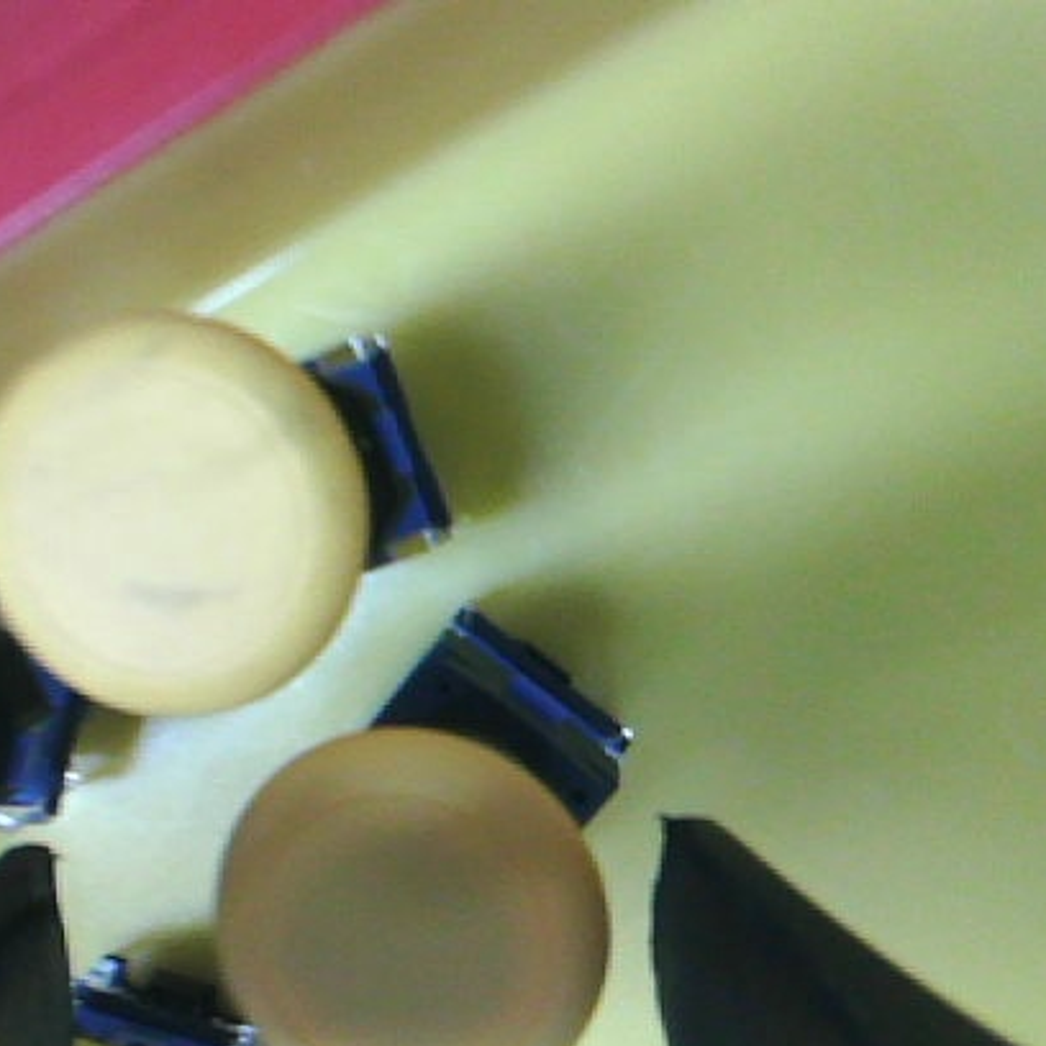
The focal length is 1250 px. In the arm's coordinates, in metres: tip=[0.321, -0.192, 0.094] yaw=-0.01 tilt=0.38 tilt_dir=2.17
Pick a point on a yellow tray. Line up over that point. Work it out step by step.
Yellow tray: pixel (775, 306)
Where the gripper would land: (384, 909)
Offset right in the picture ≈ 0.044 m
Offset up in the picture ≈ 0.066 m
Picture right, in the arm's axes = (cos(yaw), sin(yaw)) = (cos(-0.01), sin(-0.01)) = (1.000, -0.010)
Picture up, in the arm's axes = (-sin(yaw), cos(yaw)) = (0.010, 1.000)
Move = offset right × picture right + offset up × picture up = 0.044 × (1.000, -0.010) + 0.066 × (0.010, 1.000) = (0.045, 0.066) m
Target = tip + move = (0.321, -0.192) + (0.045, 0.066) = (0.366, -0.126) m
Length of the move = √(0.045² + 0.066²) = 0.080 m
Lined up to begin with (within 0.02 m)? 0.080 ≥ 0.02, so no
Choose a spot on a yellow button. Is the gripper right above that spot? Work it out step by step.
Yellow button: pixel (411, 890)
Where the gripper would land: (384, 909)
Offset right in the picture ≈ 0.002 m
Offset up in the picture ≈ 0.001 m
Picture right, in the arm's axes = (cos(yaw), sin(yaw)) = (cos(-0.01), sin(-0.01)) = (1.000, -0.010)
Picture up, in the arm's axes = (-sin(yaw), cos(yaw)) = (0.010, 1.000)
Move = offset right × picture right + offset up × picture up = 0.002 × (1.000, -0.010) + 0.001 × (0.010, 1.000) = (0.002, 0.001) m
Target = tip + move = (0.321, -0.192) + (0.002, 0.001) = (0.323, -0.191) m
Length of the move = √(0.002² + 0.001²) = 0.002 m
Lined up (within 0.02 m)? 0.002 < 0.02, so yes
